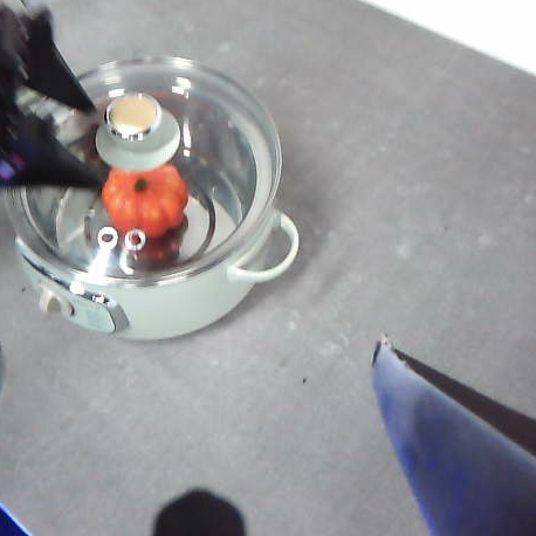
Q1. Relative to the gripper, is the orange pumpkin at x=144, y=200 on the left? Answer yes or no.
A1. Yes.

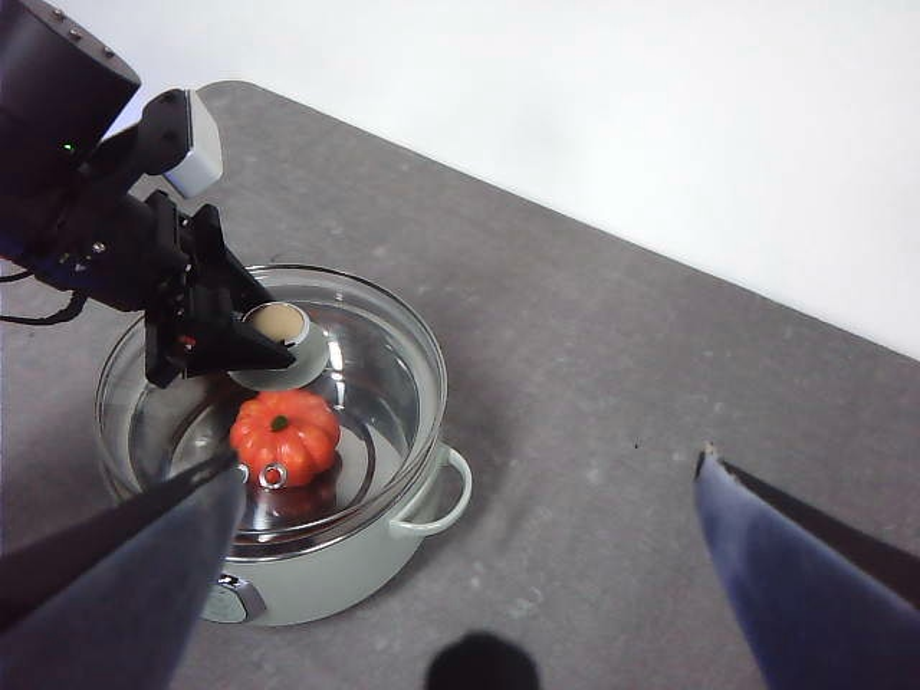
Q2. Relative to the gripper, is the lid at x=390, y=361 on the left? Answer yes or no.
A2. Yes.

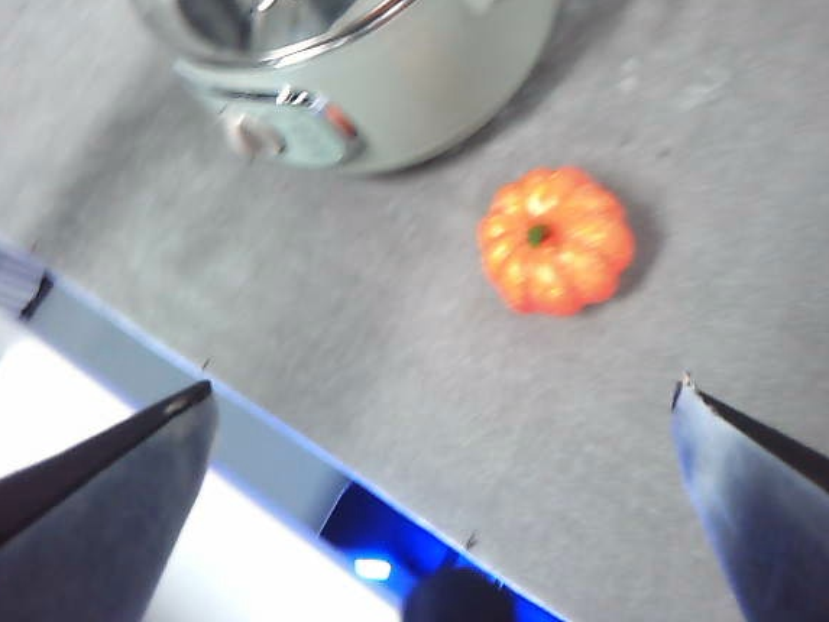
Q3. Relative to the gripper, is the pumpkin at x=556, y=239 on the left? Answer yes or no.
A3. No.

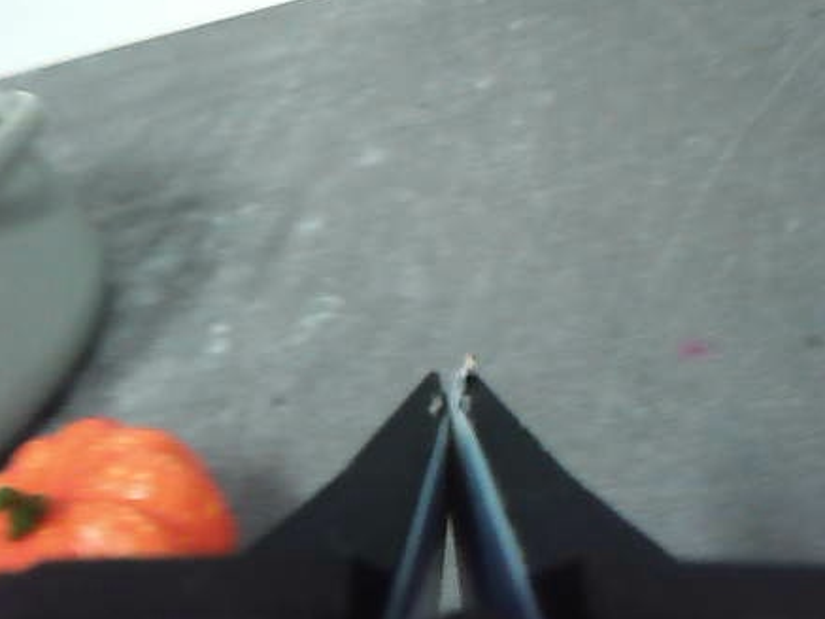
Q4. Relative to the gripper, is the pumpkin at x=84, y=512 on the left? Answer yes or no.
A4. Yes.

